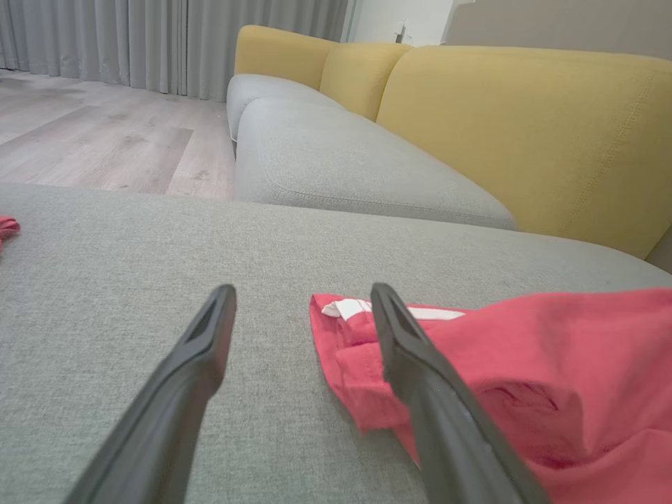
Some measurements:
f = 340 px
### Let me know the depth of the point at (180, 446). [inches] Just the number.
2.3

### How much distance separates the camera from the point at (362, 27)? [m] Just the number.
2.800

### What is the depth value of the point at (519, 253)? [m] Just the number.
0.425

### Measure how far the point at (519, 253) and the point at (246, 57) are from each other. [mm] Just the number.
2692

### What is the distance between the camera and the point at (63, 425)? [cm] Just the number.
13.1

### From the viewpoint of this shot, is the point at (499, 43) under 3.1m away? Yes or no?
Yes.

